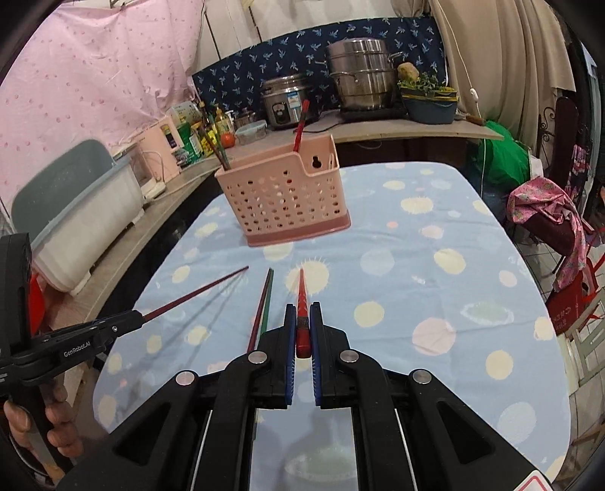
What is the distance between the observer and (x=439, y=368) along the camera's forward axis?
182 millimetres

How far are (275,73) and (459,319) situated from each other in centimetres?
137.2

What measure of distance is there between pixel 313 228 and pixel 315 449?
0.313m

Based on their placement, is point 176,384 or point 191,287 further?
point 191,287

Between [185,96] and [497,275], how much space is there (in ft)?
5.244

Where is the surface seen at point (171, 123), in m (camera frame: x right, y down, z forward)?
(-0.507, -0.501, 0.690)

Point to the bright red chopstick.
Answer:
(302,302)

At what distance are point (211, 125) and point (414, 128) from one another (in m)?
0.977

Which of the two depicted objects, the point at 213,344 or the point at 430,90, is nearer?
the point at 213,344

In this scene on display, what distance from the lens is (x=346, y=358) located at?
0.073 metres

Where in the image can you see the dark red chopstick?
(197, 291)

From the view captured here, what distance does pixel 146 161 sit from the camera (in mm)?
666

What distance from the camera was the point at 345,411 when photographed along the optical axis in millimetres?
181

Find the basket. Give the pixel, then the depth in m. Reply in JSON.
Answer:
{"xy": [284, 196], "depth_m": 0.344}

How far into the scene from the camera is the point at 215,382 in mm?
67

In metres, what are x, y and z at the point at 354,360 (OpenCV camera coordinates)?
(0.017, 0.036, 0.072)

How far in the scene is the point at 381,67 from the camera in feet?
2.171

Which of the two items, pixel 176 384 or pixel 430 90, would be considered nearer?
pixel 176 384

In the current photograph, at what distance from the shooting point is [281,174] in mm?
319

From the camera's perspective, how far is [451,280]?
0.250 m
